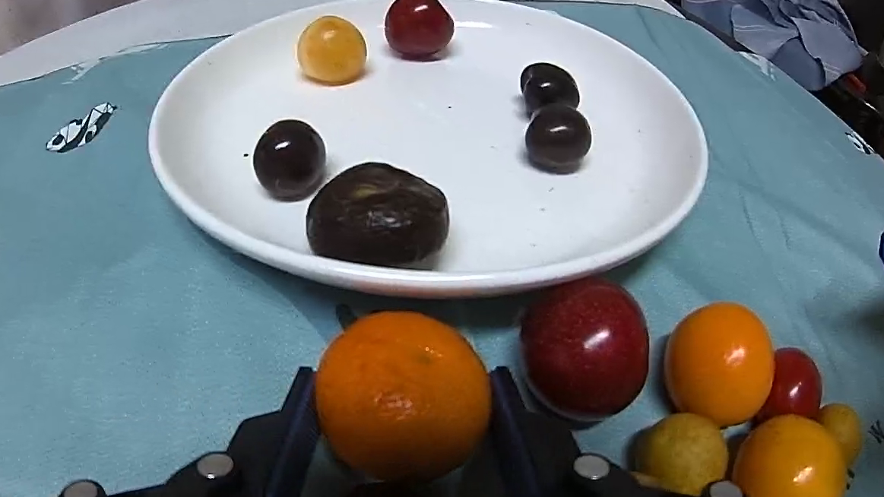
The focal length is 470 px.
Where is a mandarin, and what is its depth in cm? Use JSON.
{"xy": [403, 394], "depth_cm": 9.7}
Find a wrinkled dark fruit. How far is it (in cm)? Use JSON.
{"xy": [376, 222], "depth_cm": 13.4}
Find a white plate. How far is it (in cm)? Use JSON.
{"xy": [629, 201], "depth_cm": 17.7}
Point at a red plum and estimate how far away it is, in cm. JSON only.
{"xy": [582, 347], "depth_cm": 11.0}
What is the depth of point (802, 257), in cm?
15.9
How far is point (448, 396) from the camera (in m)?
0.099
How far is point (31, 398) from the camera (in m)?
0.123
